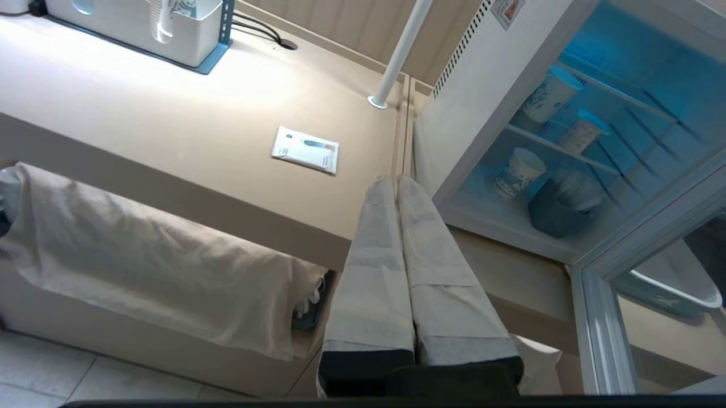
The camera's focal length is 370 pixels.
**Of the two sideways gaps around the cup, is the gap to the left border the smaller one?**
no

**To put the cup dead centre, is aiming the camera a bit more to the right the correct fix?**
yes

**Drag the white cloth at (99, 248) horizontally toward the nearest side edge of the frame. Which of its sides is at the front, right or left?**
left

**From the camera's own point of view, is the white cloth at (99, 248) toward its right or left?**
left

